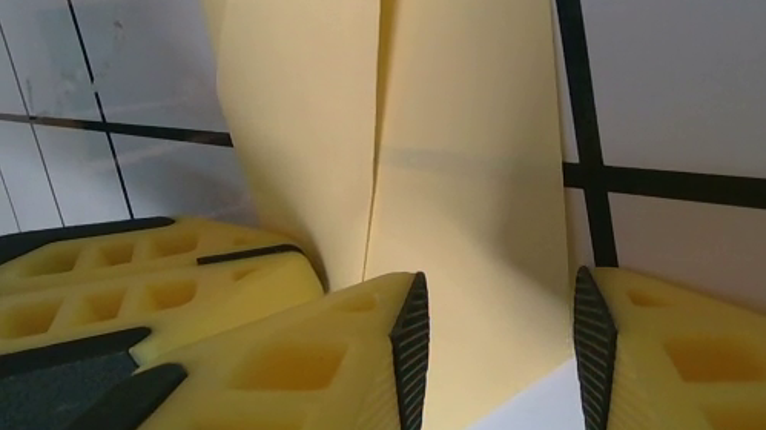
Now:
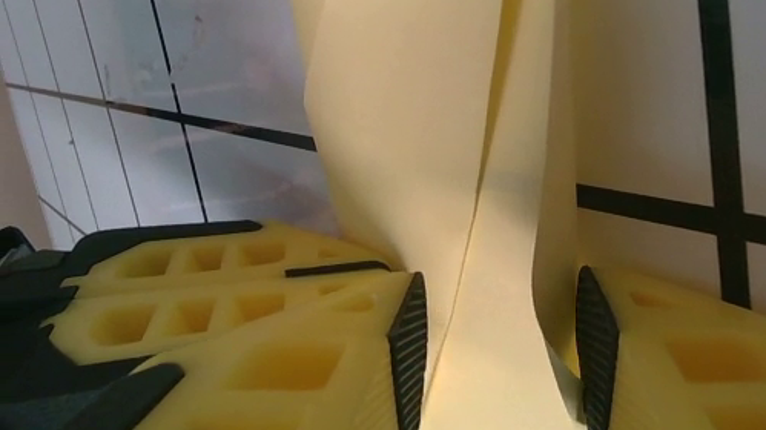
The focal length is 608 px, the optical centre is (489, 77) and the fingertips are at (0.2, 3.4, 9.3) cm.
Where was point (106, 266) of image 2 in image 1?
[10, 266]
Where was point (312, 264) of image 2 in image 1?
[224, 251]
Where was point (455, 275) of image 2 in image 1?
[361, 254]
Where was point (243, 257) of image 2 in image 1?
[154, 250]
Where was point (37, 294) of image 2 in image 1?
out of view
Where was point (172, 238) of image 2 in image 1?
[80, 237]
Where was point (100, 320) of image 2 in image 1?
[5, 315]
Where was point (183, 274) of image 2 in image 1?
[92, 269]
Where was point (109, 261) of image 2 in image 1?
[14, 262]
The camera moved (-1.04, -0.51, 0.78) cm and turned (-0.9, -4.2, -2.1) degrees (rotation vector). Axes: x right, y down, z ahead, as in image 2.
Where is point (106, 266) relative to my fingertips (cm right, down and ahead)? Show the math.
In image 1: (10, 266)
Lens distortion: small
With the camera's turn undone = (10, 266) rotated by (0.9, 4.2, 2.1) degrees = (74, 230)
Shift in y = 230 - 266 = -36 px
Pixels from centre = 230 - 77 = 153 px
Depth = (focal length · move down - pixels from centre · move ahead) / shift = (608 · (-0.51) - 153 · 0.78) / (-36) = (-310.08 - 119.34) / (-36) = -429.42 / (-36) = 11.9 cm
Right of the camera = (x - centre x) · depth / focal length = (106 - 489) · 11.9 / 608 = -7.5 cm
Down from the camera = (y - centre y) · depth / focal length = (266 - 77) · 11.9 / 608 = 3.7 cm
Offset = (right, down, depth) - fingertips = (-7.5, 3.7, 11.9) - (0.2, 3.4, 9.3) = (-7.7, 0.3, 2.6) cm
Would closing now pinch that exact spot? no
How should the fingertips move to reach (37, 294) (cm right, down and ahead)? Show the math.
In image 1: out of view, so can't triangulate
Depth by eye ≈ 11.8 cm
Right of the camera ≈ -8.9 cm
Down from the camera ≈ 4.3 cm
Offset = (right, down, depth) - fingertips = (-8.9, 4.3, 11.8) - (0.2, 3.4, 9.3) = (-9.1, 0.9, 2.5) cm
Would closing now pinch that exact spot? no
